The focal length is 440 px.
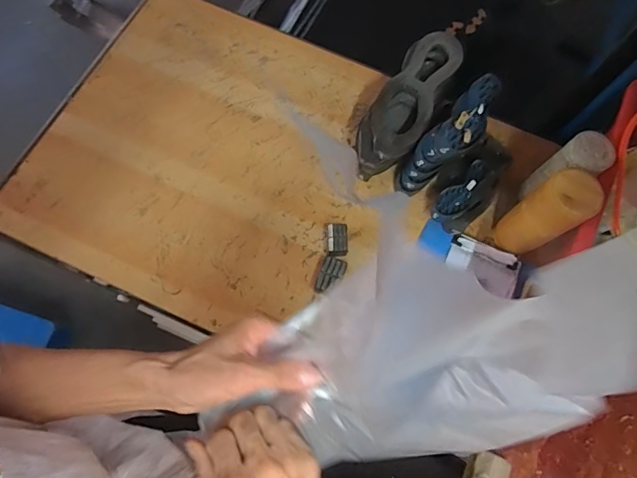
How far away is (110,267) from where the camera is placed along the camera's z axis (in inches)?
29.72

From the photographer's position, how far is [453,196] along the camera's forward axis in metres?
0.753

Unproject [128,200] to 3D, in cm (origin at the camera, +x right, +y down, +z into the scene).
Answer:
(-34.5, -7.0, 80.3)

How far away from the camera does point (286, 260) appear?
772 mm

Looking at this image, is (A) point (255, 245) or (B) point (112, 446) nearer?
(B) point (112, 446)

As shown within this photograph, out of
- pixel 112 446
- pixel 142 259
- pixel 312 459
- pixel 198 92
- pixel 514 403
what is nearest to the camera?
pixel 514 403

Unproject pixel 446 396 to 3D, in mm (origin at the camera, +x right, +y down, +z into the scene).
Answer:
(82, 101, 282)

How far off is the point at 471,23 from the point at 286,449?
1563 mm

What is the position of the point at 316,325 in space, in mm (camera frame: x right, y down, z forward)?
(-2, 72, 363)

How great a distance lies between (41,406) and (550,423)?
36.9 cm

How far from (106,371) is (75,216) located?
20.84 inches

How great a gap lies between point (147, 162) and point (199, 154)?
9.7 cm

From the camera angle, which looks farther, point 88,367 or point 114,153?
point 114,153

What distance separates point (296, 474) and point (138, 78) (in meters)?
0.818

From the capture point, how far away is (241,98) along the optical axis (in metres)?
0.878

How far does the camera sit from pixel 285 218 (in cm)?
79.9

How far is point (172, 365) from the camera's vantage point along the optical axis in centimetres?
34.9

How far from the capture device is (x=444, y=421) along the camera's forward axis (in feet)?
0.950

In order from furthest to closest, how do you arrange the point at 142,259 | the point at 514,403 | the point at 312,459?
the point at 142,259 → the point at 312,459 → the point at 514,403

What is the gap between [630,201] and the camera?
0.702 metres

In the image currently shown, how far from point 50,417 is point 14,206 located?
0.576 meters

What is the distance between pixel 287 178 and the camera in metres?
0.824

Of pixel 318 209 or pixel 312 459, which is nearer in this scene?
pixel 312 459
